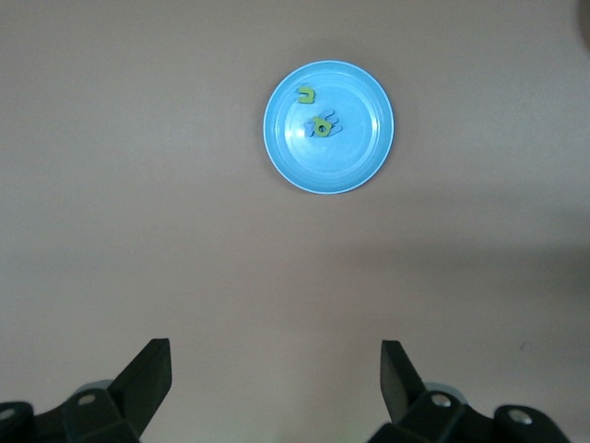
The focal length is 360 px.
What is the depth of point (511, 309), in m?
0.606
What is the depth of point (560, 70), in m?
0.536
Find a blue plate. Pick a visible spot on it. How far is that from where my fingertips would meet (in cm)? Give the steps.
Where the fingertips would meet: at (275, 360), depth ≈ 16.4 cm
Blue plate: at (364, 148), depth ≈ 56.3 cm
Ahead = object depth - fingertip depth = 56.3 - 16.4 = 39.9 cm
Right of the fingertips ≈ 11.5 cm
Down from the fingertips ≈ -18.4 cm
Straight-line distance = sqrt(ahead^2 + right^2 + down^2) = sqrt(39.9^2 + 11.5^2 + (-18.4)^2) = 45.4 cm
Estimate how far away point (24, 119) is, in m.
0.592
